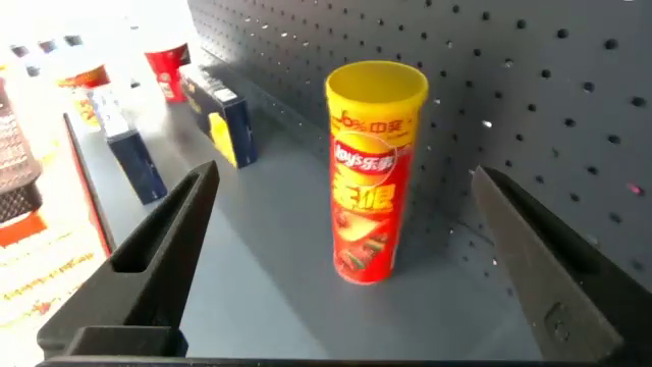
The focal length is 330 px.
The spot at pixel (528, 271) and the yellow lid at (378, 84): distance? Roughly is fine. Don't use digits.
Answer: Seventeen centimetres.
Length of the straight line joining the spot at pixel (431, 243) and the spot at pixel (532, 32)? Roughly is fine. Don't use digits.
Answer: Twenty-three centimetres.
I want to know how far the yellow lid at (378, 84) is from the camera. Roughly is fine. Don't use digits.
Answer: Twenty-three centimetres.
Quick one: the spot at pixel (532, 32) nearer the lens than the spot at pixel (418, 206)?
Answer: Yep.
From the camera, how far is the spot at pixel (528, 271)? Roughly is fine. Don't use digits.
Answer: Nine centimetres.
